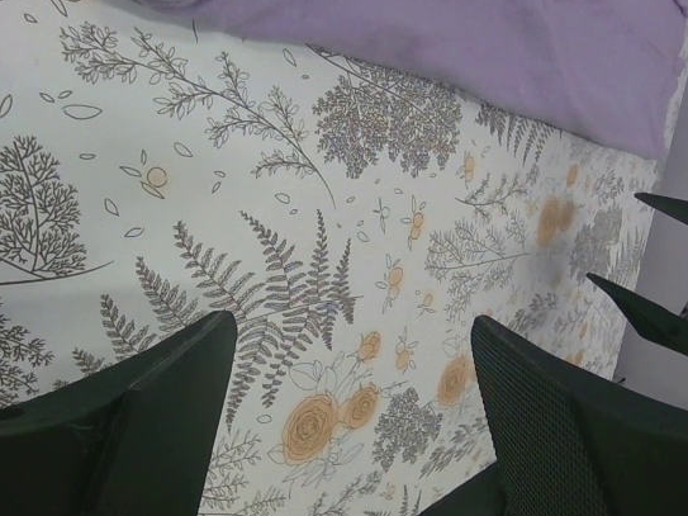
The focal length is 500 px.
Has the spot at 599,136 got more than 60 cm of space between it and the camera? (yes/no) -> no
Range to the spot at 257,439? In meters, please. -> 0.244 m
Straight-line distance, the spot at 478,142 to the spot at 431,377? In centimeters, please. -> 16.5 cm
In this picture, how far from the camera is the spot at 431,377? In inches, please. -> 13.8 in
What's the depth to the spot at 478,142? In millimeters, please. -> 328 mm
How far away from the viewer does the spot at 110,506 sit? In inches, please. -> 3.1 in
